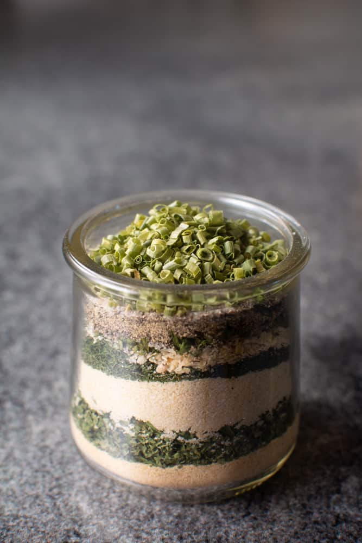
- Across, is the clear glass jar at (185,362) bigger than 15 centimetres? Return a boolean.
- False
- what length is the herb pile on top at (188,247)
Give it in centimeters.
- 5.9 centimetres
- Please tell me the depth of the herb pile on top at (188,247) as seen from the camera. Give it in centimeters.
- 28.2 centimetres
